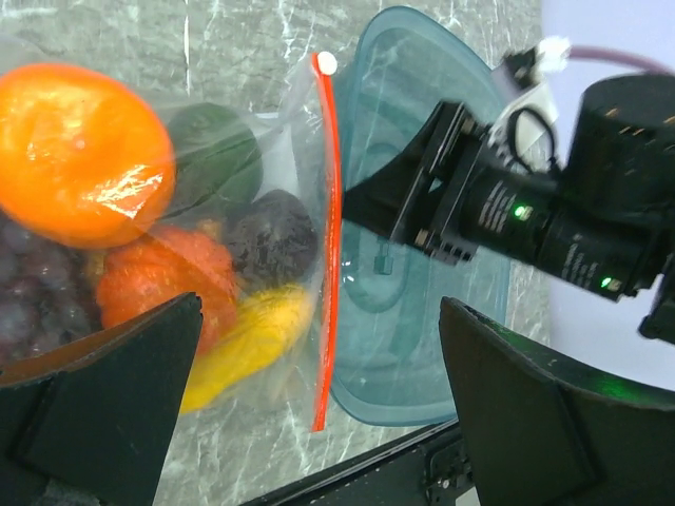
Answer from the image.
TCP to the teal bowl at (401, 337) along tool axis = 5.6 inches.
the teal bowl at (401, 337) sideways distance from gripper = Right: 3.0 inches.
